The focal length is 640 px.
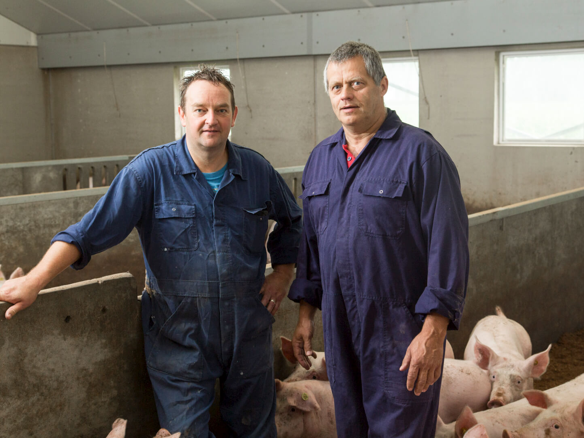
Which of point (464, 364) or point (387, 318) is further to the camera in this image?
point (464, 364)

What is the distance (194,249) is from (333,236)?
54 cm

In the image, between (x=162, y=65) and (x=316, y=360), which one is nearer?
(x=316, y=360)

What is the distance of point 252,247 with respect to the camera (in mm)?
2495

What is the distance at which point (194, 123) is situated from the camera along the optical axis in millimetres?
2399

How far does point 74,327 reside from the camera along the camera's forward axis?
2.46 m

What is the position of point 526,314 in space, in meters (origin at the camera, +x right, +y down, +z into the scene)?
(1.75, 0.71, 4.80)

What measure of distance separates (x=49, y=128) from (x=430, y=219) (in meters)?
11.9

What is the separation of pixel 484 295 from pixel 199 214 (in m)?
2.66

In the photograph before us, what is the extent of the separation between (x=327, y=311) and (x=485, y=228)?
240 centimetres

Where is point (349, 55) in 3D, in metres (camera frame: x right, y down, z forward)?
(0.20, -0.55, 2.19)

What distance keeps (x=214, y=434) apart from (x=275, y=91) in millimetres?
7813

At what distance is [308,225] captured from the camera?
2.43m

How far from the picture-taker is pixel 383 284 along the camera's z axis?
214 centimetres

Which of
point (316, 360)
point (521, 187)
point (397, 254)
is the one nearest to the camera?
point (397, 254)

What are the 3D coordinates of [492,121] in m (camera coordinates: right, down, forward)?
(2.61, -1.27, 8.38)

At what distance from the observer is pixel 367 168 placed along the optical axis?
218 cm

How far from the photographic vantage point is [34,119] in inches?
486

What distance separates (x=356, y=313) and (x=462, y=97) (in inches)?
274

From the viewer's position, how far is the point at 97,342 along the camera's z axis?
99.4 inches

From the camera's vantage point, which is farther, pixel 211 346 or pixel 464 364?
pixel 464 364

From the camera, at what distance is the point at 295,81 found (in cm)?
989

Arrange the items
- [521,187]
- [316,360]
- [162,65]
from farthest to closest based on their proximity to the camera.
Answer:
[162,65]
[521,187]
[316,360]
